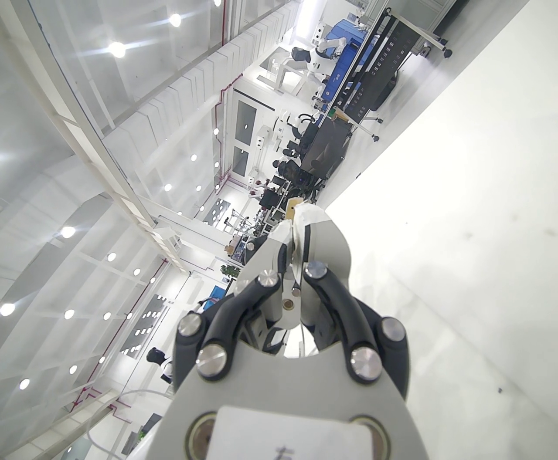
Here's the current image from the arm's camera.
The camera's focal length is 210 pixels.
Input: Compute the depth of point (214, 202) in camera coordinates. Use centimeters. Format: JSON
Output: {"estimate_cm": 569.4}
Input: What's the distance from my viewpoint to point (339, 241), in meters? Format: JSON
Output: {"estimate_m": 0.100}
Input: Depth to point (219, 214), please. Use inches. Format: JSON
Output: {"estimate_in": 221.9}
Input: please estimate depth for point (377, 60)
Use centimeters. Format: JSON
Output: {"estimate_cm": 210.3}
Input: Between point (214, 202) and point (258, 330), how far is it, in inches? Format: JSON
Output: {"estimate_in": 231.4}
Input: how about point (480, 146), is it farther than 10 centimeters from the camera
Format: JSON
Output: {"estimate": true}
